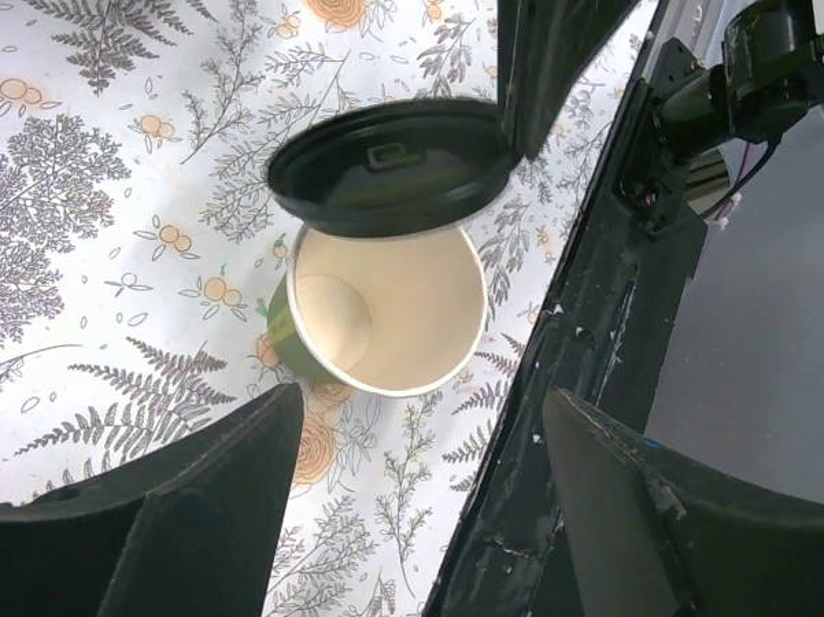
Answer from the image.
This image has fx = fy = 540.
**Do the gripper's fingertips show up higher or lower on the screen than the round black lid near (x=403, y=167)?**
Lower

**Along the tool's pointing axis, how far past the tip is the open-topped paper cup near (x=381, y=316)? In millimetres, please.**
116

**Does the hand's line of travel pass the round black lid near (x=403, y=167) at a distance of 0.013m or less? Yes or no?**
No

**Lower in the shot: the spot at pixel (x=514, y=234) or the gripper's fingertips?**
The gripper's fingertips

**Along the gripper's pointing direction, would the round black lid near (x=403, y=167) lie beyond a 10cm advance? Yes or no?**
No

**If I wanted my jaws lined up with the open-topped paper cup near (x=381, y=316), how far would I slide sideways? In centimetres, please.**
left: 2.5

